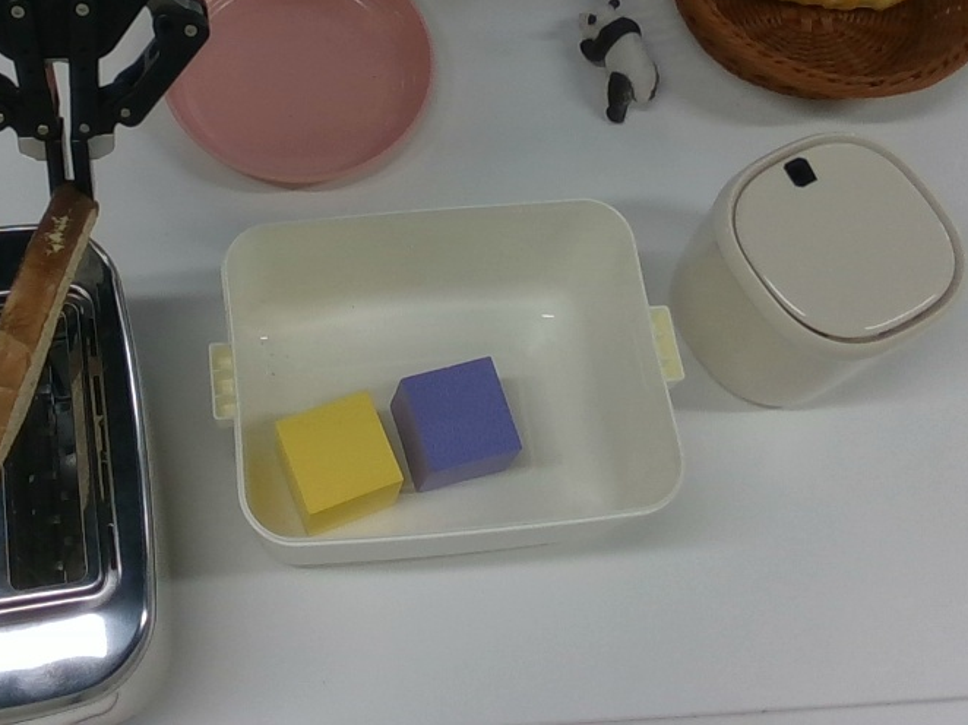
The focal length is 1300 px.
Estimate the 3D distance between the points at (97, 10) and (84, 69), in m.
0.028
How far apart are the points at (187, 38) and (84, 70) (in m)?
0.044
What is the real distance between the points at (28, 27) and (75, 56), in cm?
2.3
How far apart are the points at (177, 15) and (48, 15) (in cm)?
5.2
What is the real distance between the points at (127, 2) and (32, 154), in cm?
8.5
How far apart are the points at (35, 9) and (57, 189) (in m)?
0.087
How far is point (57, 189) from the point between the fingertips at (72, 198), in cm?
1.7
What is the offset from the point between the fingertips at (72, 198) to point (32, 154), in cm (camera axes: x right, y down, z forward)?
-1.3, -1.9, -2.3
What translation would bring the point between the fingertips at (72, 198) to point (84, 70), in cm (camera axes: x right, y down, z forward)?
1.4, -5.2, -5.4
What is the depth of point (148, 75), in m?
0.543
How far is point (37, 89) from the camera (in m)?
0.537
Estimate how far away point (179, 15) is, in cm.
53.8
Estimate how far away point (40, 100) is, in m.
0.545
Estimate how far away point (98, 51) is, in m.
0.530
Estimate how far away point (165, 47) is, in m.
0.538
